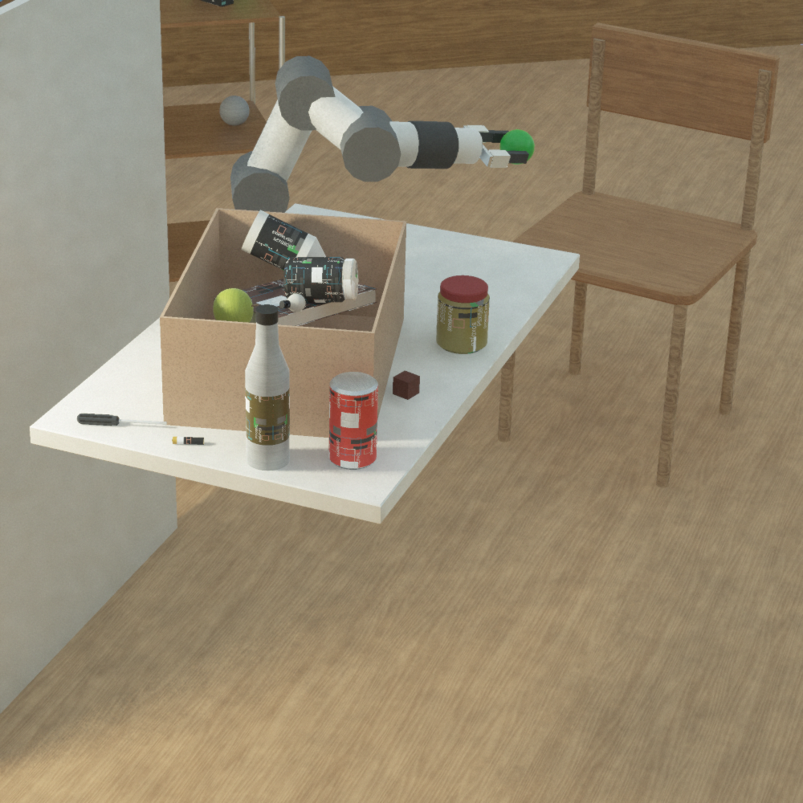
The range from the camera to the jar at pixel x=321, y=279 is two hundred eighty-two centimetres.
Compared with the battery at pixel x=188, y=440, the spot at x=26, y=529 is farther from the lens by sixty-five centimetres.
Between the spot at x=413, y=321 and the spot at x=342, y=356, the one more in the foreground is the spot at x=342, y=356.
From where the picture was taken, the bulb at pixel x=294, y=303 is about two hundred eighty-one centimetres away.
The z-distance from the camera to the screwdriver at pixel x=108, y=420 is two hundred seventy-five centimetres.
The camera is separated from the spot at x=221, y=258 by three hundred seven centimetres.
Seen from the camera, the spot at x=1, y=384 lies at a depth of three hundred eighteen centimetres.
